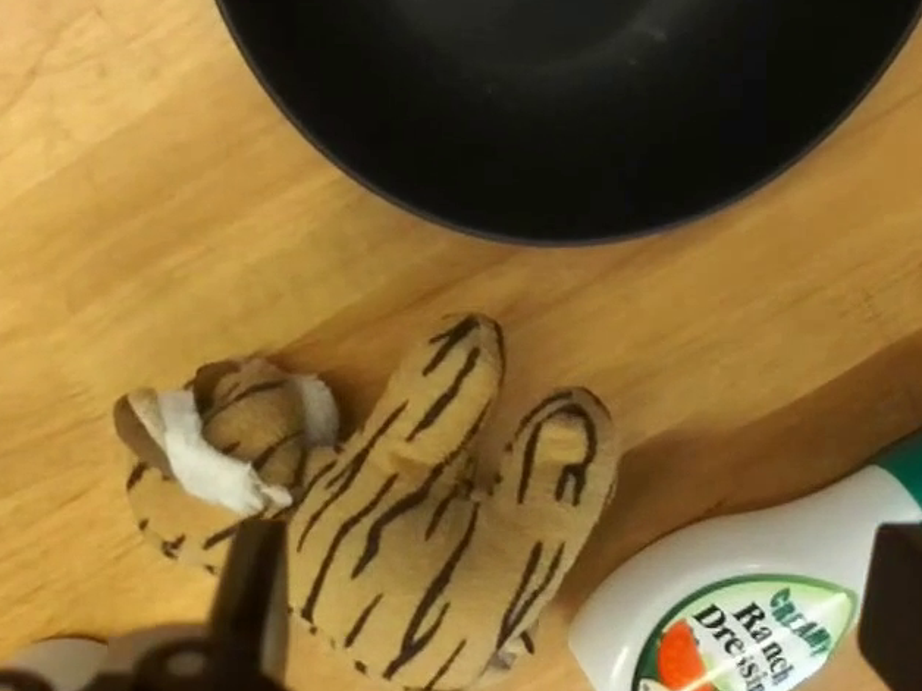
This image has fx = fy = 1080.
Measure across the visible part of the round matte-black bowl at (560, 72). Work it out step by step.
Physical size ≈ 14.1 cm
Edges: (257, 76), (878, 76)
Apparent size = 878 - 257 = 621 px
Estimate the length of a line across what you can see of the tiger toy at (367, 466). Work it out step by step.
Physical size ≈ 11.1 cm
Edges: (225, 362), (548, 600)
Apparent size = √((548 - 225)² + (600 - 362)²) = 401 px
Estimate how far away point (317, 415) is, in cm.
30.7
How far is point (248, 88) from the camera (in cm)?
30.0
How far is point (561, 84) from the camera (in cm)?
29.7
